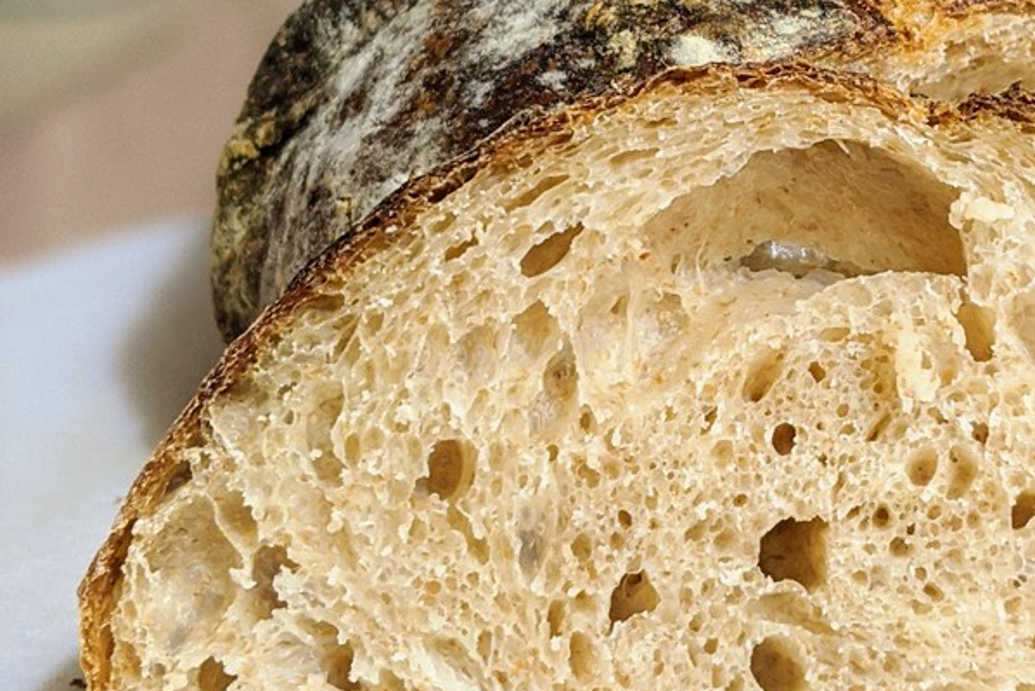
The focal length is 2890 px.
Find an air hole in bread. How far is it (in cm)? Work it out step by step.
Pixel: (819, 217)
Opposite edges: (660, 217), (947, 217)
Size in the image = 947 - 660 = 287 px
Physical size ~ 2.7 cm
Distance from the camera = focal length * physical size / size in the image = 2890 * 2.7 / 287 = 27.2 cm
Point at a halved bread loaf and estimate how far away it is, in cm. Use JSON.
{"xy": [798, 523], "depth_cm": 26.8}
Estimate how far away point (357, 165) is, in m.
0.273
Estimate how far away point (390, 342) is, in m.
0.256
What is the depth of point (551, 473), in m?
0.260
